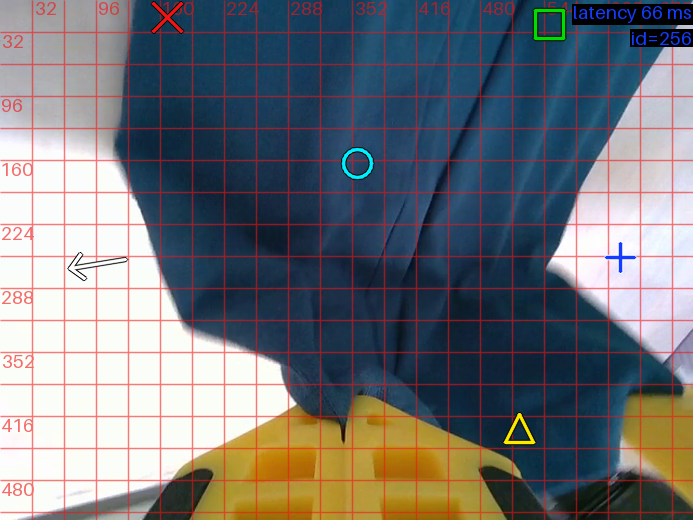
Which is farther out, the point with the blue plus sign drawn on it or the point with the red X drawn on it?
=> the point with the blue plus sign drawn on it
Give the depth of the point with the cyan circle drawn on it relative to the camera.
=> 15.2 cm
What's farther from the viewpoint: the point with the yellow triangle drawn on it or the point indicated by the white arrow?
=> the point with the yellow triangle drawn on it
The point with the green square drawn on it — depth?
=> 15.9 cm
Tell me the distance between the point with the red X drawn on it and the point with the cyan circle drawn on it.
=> 7.3 cm
